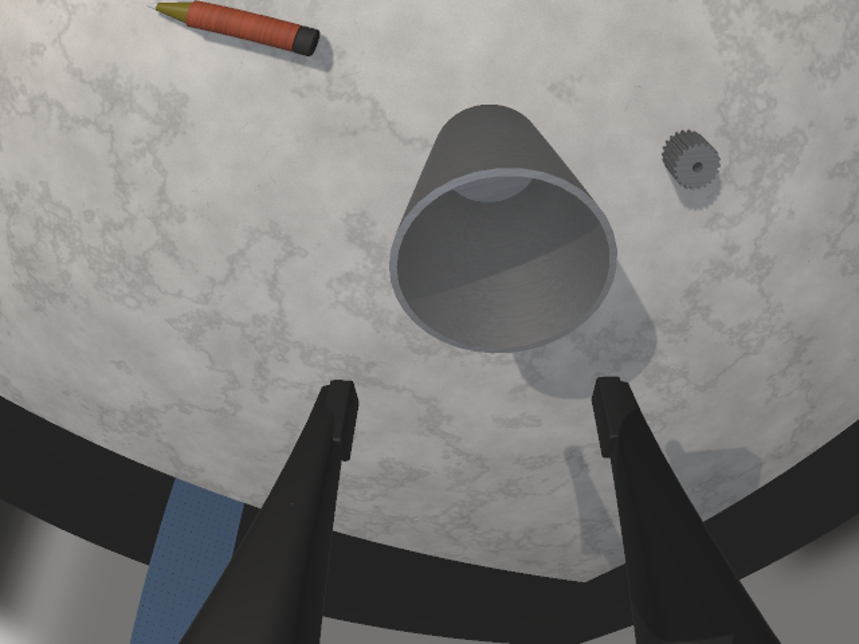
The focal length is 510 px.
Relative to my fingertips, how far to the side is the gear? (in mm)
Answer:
120 mm right
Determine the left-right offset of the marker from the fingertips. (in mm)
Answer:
111 mm left
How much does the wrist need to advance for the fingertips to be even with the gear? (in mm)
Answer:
164 mm
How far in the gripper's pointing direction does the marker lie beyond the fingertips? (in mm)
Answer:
166 mm
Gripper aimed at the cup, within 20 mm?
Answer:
no
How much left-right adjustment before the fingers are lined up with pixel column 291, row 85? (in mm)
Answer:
95 mm left
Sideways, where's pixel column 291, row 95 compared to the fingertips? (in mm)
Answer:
96 mm left
